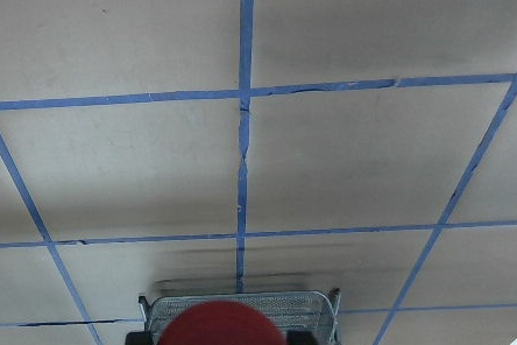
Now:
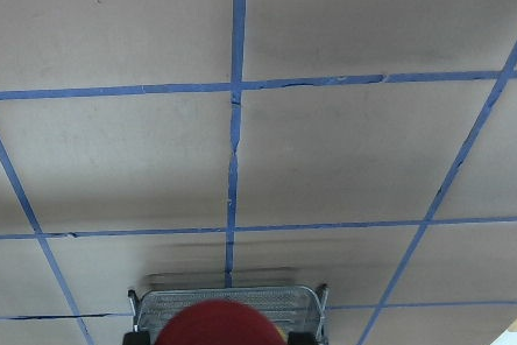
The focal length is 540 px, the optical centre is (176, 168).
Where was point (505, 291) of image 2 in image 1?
out of view
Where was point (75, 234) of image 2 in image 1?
[84, 242]
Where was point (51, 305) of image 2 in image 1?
[62, 312]
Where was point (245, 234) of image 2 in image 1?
[255, 240]
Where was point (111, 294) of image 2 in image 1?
[121, 300]
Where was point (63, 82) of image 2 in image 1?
[69, 91]
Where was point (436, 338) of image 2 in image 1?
[451, 341]
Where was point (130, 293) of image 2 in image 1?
[141, 299]
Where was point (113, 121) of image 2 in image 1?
[120, 130]
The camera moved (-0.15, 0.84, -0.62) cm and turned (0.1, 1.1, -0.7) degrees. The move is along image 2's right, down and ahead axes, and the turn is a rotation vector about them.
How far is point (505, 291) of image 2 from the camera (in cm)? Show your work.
Same point in image 1: out of view, so can't triangulate
Estimated depth ≈ 81.2 cm
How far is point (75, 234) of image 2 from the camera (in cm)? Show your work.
Same point in image 1: (84, 242)
Lens distortion: small
With the camera's turn undone = (84, 242) rotated by (-0.1, -1.1, 0.7) degrees = (72, 242)
Parallax in y = 242 − 234 = 8 px, too small to triangulate
Estimated depth ≈ 68.5 cm
